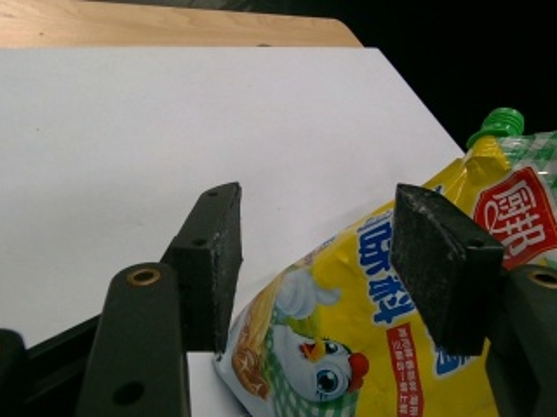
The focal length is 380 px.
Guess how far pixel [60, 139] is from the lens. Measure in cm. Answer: About 25.6cm.
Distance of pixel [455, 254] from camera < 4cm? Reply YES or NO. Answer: NO.
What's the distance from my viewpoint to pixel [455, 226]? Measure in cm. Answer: About 8.1cm.
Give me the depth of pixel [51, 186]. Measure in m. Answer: About 0.236m.
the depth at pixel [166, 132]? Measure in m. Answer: About 0.306m.
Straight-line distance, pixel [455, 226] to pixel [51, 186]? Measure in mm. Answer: About 239mm.
